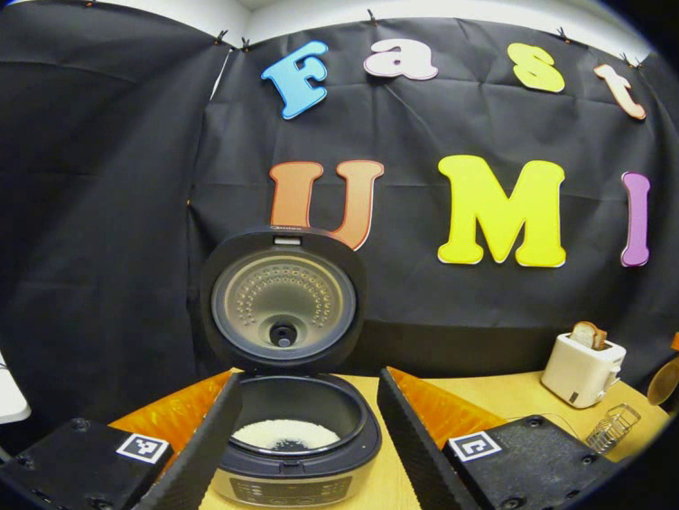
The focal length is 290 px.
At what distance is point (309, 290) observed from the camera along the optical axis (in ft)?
1.229

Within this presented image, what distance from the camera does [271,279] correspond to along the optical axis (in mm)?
362

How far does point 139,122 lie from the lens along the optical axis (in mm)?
608

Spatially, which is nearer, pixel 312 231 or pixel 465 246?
pixel 312 231

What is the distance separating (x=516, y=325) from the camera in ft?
1.954

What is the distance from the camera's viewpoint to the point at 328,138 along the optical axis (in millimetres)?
754

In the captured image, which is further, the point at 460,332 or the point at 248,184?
the point at 248,184

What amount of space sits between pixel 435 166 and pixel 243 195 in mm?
533

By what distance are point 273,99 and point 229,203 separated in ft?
1.416

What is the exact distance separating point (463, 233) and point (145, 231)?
84.3 cm

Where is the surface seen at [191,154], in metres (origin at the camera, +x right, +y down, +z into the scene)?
(-0.467, -0.371, 0.778)

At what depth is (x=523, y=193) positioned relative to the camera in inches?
22.60

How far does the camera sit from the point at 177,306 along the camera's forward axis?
2.462ft

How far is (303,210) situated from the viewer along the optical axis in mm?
750

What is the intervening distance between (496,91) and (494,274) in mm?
561

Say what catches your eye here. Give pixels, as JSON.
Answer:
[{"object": "open rice cooker", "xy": [291, 434]}]

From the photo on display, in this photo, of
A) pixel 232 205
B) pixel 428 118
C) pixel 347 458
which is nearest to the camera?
pixel 347 458

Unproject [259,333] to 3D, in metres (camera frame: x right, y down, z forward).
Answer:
(-0.114, 0.128, 0.386)
